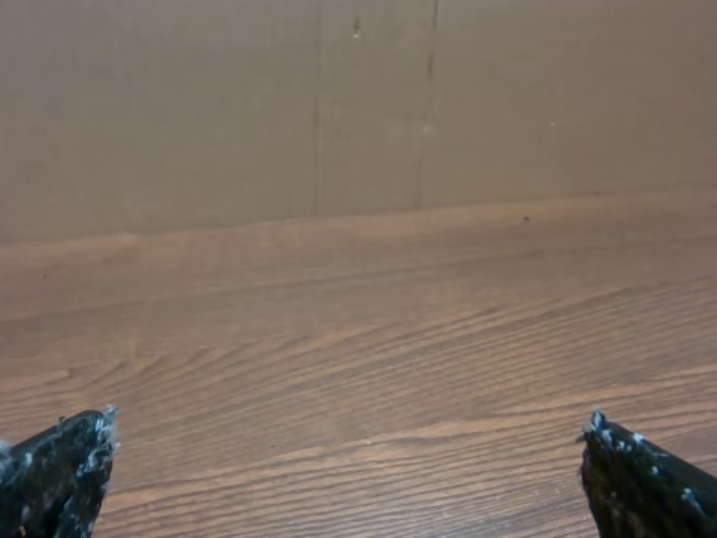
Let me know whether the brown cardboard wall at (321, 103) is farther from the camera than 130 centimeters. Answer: no
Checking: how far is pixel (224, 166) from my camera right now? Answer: 58.6 centimeters from the camera.
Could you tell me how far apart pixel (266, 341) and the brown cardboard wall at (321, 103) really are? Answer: Just about 32.0 centimeters.
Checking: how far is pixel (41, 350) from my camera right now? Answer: It's roughly 38.6 centimeters from the lens.
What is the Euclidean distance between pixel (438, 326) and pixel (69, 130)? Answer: Close to 44.3 centimeters.
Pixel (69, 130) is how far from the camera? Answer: Depth: 52.0 centimeters.
